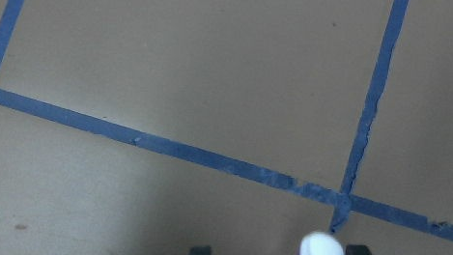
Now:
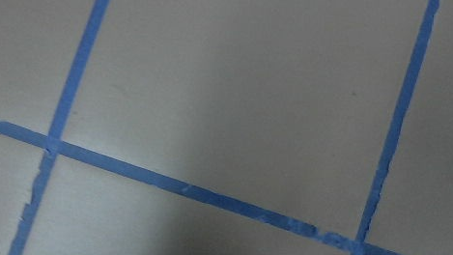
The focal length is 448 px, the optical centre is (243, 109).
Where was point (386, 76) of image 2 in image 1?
[369, 3]
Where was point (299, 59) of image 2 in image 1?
out of view
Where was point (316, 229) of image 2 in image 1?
[293, 180]
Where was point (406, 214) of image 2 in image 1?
[399, 161]
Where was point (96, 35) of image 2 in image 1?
out of view
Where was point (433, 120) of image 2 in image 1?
[425, 51]
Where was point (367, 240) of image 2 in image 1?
[354, 192]
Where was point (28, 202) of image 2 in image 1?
out of view
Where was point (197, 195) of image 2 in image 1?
[153, 145]
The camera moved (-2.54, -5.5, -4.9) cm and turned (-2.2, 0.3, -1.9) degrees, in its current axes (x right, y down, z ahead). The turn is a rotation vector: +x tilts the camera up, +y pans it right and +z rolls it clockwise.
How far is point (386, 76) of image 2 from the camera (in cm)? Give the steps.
Match in image 1: (369, 3)
Lens distortion: small
With the camera's turn undone = (369, 3) rotated by (2.2, -0.3, 1.9) degrees = (371, -11)
Disparity in y = -11 - 76 = -87 px
Pixels from centre = -11 - 109 = -120 px
Depth = (focal length * move down - pixels from centre * move ahead) / disparity = (448 * (-5.5) - (-120) * (-4.9)) / (-87) = (-2464 - 588) / (-87) = -3052 / (-87) = 35.1 cm
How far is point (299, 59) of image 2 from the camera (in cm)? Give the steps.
Match in image 1: out of view, so can't triangulate
Estimated depth ~ 34.9 cm
